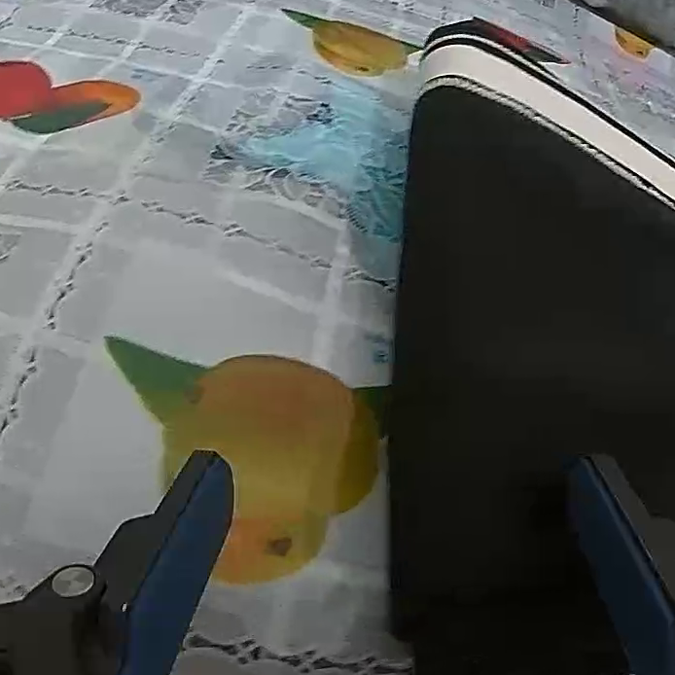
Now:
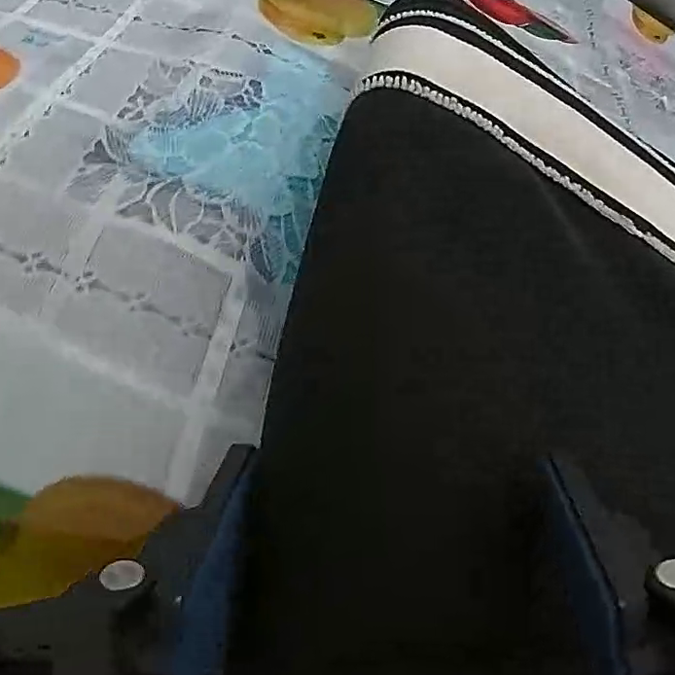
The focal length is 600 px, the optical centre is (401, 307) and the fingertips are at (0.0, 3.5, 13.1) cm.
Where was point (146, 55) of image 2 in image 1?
[236, 88]
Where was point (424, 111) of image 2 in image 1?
[477, 106]
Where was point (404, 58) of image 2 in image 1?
[453, 68]
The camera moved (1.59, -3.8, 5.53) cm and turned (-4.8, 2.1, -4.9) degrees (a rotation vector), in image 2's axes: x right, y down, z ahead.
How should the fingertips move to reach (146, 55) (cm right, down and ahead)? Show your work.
Match in image 1: (236, 88)
Lens distortion: too large to triangulate
Depth by eye ≈ 17.9 cm
Right of the camera ≈ -8.7 cm
Down from the camera ≈ -8.6 cm
From the fingertips = (right, down, depth) − fingertips = (-8.7, -8.6, 17.9) − (0.0, 3.5, 13.1) = (-8.7, -12.1, 4.8) cm
Would closing now pinch that exact spot? no
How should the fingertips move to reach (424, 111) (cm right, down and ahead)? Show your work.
Match in image 1: (477, 106)
Lens distortion: small
Corrected for the turn = (477, 106) rotated by (4.8, -2.1, 4.9) degrees = (476, 56)
Disparity in y = 56 − 111 = -55 px
Pixels from centre = 56 − 307 = -251 px
Depth = (focal length × move down − pixels from centre × move ahead) ÷ disparity = (600 × (-3.8) − (-251) × 5.53) ÷ (-55) = (-2280 − (-1388.03)) ÷ (-55) = -891.97 ÷ (-55) = 16.2 cm
Right of the camera ≈ 0.6 cm
Down from the camera ≈ -5.5 cm
From the fingertips = (right, down, depth) − fingertips = (0.6, -5.5, 16.2) − (0.0, 3.5, 13.1) = (0.6, -9.0, 3.1) cm
Would closing now pinch that exact spot? no
